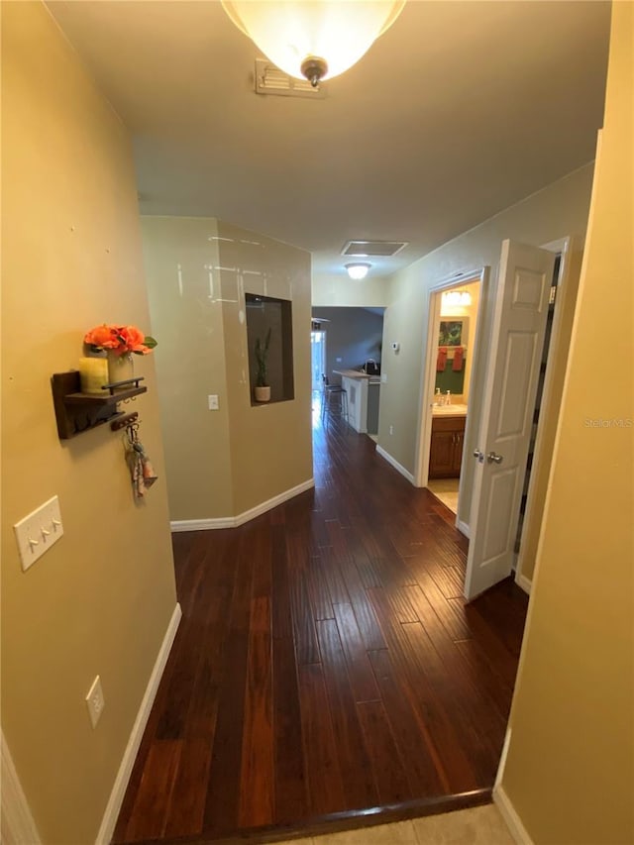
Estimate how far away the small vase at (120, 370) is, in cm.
125.3
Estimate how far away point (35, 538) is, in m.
0.840
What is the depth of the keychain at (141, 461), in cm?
143.8
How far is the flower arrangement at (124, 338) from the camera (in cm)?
111.1
